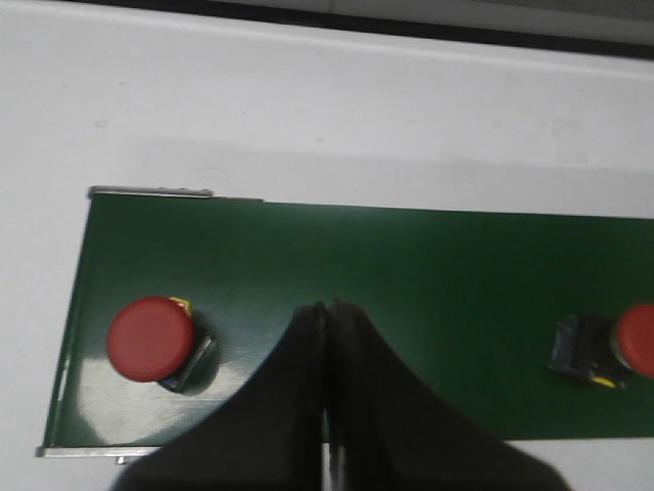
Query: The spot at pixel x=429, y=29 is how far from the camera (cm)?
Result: Estimated at 47.4cm.
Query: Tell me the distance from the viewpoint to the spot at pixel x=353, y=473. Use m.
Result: I'd estimate 0.076m.
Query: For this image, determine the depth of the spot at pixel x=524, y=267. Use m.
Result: 0.333m or so.
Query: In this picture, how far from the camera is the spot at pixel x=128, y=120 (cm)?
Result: Roughly 41.5cm.
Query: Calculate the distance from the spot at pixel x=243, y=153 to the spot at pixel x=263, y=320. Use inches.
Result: Roughly 6.4in in a straight line.
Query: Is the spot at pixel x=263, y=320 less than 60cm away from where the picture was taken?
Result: Yes
